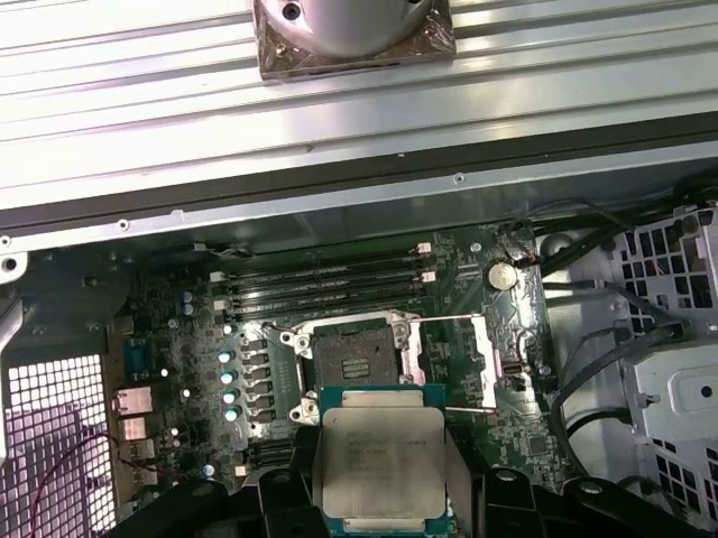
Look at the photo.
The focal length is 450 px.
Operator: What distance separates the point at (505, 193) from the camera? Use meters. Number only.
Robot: 0.217
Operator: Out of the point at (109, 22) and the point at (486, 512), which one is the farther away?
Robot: point at (109, 22)
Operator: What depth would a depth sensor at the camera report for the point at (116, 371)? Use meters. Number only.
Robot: 0.301
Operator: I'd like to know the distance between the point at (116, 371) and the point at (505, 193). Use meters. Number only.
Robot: 0.273
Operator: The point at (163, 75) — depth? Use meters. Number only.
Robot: 0.361
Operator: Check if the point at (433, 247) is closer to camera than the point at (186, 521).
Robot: no
